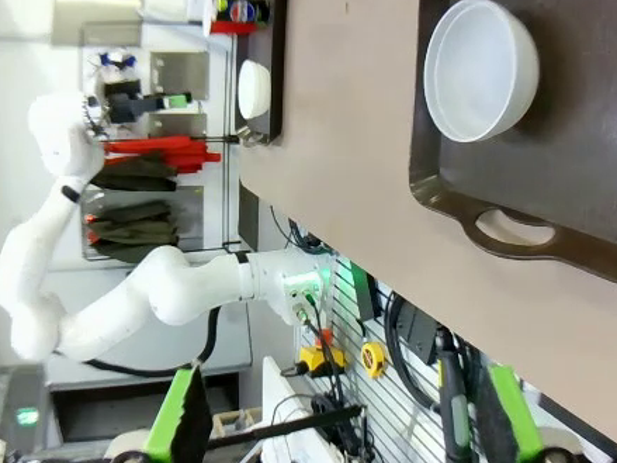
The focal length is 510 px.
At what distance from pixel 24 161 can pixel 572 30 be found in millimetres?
4325

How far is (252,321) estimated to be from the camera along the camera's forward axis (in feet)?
16.531

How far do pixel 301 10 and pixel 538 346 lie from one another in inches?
27.18

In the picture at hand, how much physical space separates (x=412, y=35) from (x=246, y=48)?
0.705m

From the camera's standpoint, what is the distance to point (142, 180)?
4001 millimetres

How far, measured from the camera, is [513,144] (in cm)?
40.1

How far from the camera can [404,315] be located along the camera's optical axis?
0.836 metres

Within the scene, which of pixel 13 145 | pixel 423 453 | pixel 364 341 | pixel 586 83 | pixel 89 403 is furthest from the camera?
pixel 89 403

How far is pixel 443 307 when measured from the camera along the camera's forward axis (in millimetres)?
513

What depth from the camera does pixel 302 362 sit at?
3.637 ft

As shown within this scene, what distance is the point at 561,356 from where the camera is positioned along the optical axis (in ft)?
1.189

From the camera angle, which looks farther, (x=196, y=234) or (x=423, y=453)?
(x=196, y=234)

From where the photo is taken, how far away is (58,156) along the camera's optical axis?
3.091ft

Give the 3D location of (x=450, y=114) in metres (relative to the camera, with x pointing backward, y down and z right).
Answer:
(-0.414, -0.100, 0.120)

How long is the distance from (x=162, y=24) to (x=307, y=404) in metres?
3.555

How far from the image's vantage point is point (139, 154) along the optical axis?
3.840m

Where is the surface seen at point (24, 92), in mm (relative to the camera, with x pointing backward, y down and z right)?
(-3593, -1125, -2313)

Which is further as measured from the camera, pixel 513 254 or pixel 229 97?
pixel 229 97

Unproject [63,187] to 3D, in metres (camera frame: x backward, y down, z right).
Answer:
(-0.990, -0.092, -0.517)

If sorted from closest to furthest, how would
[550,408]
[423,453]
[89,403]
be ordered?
1. [550,408]
2. [423,453]
3. [89,403]

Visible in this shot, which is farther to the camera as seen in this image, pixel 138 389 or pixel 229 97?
pixel 138 389

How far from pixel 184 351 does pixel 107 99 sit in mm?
4149

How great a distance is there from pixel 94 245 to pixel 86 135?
339.8cm
